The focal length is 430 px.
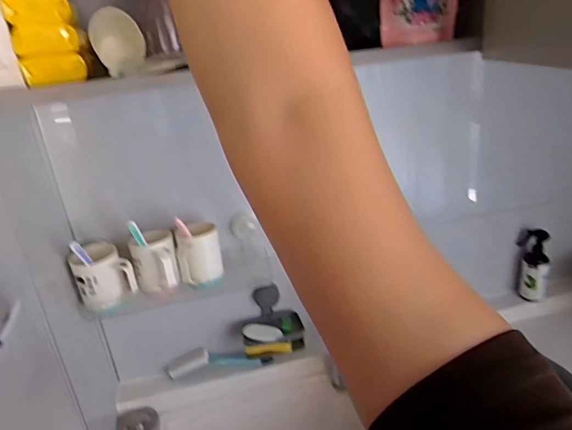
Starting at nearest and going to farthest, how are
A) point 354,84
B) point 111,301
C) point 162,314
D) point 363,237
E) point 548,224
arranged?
point 363,237
point 354,84
point 111,301
point 162,314
point 548,224

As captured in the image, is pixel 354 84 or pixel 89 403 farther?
pixel 89 403

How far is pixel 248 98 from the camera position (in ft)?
0.740

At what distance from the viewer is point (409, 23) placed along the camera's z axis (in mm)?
522

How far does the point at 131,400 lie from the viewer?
0.943m

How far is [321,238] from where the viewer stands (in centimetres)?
21.9

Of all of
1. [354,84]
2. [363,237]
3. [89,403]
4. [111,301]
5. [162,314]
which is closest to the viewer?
[363,237]

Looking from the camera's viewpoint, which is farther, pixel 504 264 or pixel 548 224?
pixel 548 224

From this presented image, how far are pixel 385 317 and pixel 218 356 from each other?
0.844 metres

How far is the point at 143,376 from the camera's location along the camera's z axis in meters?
0.958

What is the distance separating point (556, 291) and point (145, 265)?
0.931 meters

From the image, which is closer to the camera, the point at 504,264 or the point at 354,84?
the point at 354,84

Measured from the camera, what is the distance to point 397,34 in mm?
526

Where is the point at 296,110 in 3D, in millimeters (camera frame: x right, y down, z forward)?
(6, -54, 222)

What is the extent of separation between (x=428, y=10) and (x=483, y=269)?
728mm

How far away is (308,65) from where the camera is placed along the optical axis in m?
0.225

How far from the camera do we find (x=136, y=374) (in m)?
0.959

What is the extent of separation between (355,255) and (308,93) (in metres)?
0.087

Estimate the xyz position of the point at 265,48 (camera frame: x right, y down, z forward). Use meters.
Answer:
(-0.011, -0.086, 0.222)

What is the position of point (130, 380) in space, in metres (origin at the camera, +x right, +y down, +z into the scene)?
(-0.344, 0.365, 0.948)

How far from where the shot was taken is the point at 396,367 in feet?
0.670

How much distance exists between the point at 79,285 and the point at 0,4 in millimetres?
473

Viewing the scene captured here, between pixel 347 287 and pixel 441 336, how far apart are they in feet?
0.160
